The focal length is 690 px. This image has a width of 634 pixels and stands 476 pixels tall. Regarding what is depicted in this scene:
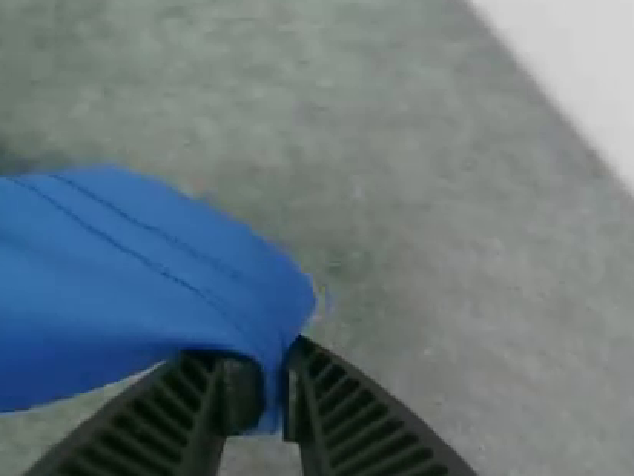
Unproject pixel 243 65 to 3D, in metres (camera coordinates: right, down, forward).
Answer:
(-0.039, -0.092, 0.368)

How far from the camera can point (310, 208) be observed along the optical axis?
1.253 feet

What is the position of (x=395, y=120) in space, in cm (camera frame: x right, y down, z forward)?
(4.7, -7.1, 41.6)

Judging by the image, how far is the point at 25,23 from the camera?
31.4cm

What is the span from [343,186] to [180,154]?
9.7 centimetres

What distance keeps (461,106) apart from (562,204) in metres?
0.107

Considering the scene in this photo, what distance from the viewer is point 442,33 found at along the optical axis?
441mm

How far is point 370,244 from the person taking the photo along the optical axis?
400 millimetres

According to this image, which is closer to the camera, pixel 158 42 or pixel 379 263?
pixel 158 42

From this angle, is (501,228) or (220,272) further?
(501,228)

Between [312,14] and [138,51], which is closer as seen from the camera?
[138,51]

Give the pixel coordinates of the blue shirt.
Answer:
[42, 286]

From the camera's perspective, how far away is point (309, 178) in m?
0.383

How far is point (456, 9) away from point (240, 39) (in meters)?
0.160

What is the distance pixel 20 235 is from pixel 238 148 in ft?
0.779

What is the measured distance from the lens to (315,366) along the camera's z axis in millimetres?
123

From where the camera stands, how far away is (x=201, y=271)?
131 millimetres

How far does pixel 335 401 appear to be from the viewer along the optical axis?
112 millimetres
